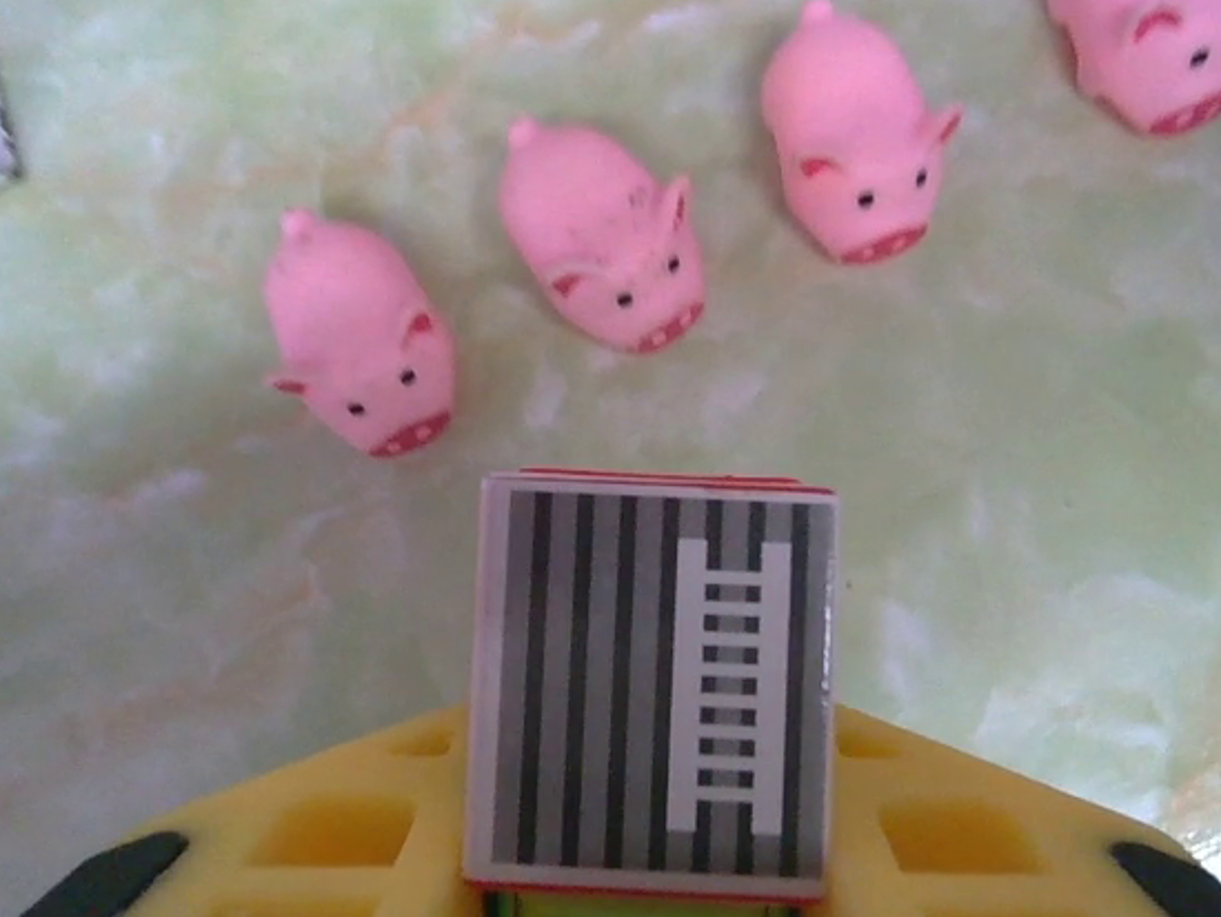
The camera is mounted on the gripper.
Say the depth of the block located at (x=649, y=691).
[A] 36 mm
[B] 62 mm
B
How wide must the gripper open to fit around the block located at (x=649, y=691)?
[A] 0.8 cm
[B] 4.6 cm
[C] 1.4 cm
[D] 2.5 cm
D
